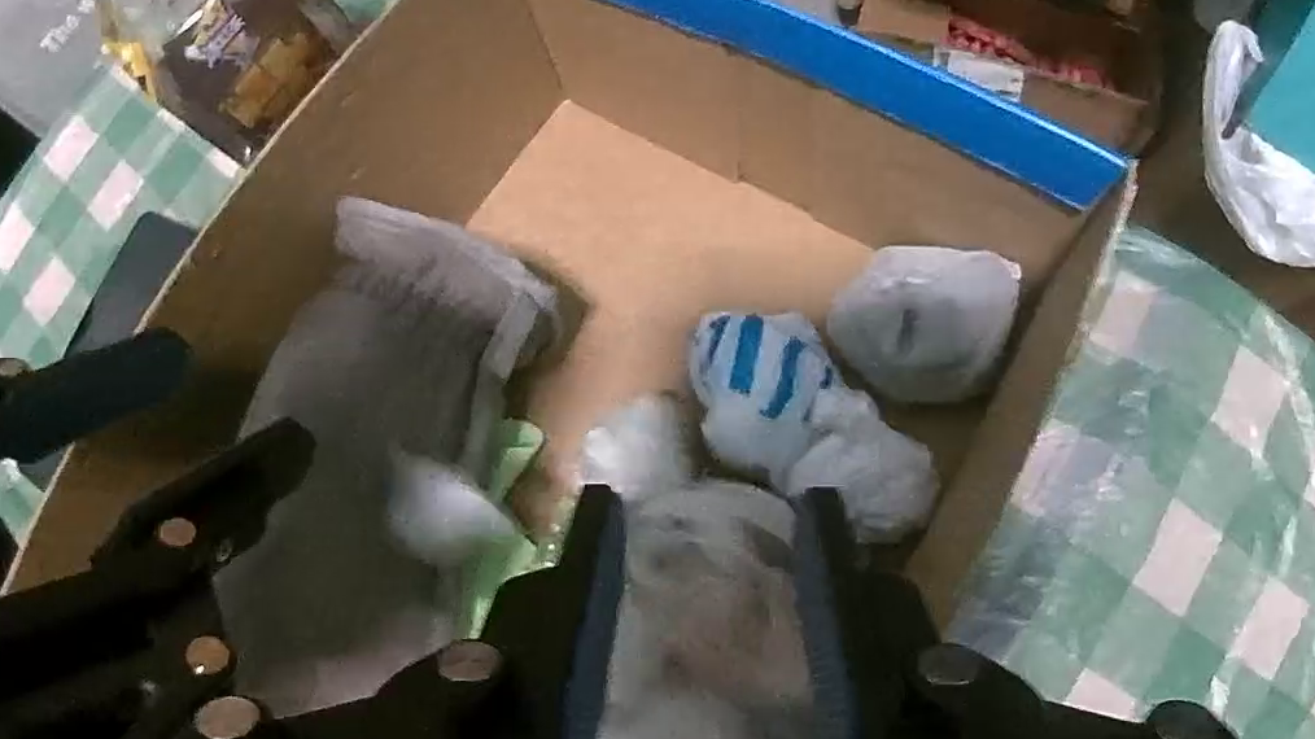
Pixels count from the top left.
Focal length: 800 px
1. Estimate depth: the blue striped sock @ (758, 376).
23.5cm
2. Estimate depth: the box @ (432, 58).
25.9cm
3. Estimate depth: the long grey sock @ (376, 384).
22.2cm
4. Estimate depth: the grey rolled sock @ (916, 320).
24.2cm
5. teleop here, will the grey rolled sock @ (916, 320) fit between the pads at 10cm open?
Yes
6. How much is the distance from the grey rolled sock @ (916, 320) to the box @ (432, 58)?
18.6cm
